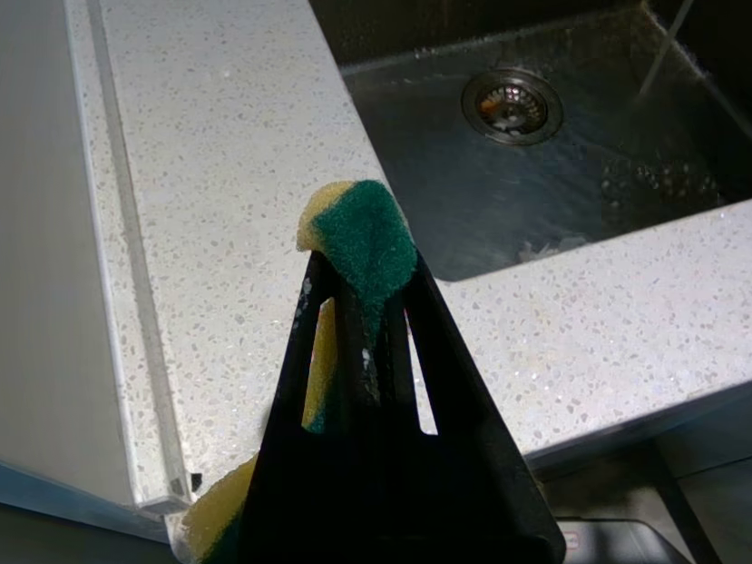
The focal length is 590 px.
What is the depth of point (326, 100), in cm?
41.5
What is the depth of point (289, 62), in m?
0.431
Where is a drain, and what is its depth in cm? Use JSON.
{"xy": [511, 103], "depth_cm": 71.1}
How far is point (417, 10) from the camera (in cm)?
67.9
